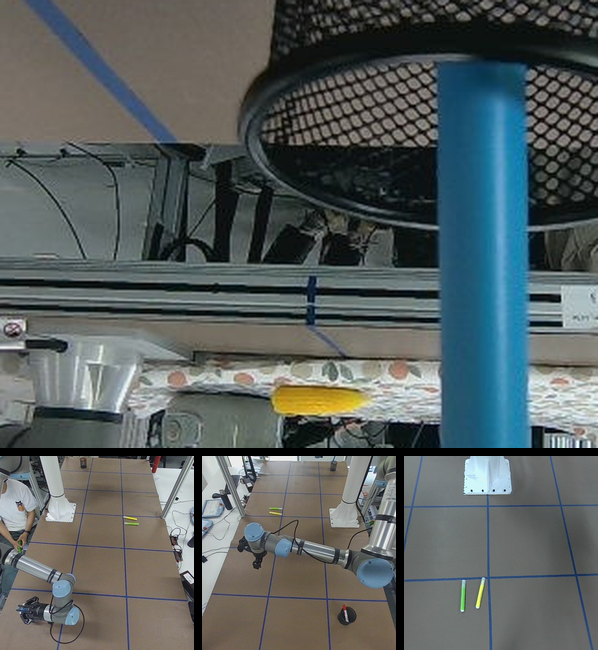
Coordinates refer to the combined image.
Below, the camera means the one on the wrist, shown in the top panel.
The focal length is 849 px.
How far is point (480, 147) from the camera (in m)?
0.104
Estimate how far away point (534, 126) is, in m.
0.169
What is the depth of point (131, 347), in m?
0.938
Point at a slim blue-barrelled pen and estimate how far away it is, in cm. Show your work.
Position in the image: (480, 362)
Edges: (442, 377), (527, 377)
Size in pixels = 527 − 442 = 85 px
True size ≈ 1.1 cm
Depth = focal length × true size ÷ size in pixels = 849 × 1.1 ÷ 85 = 11.0 cm
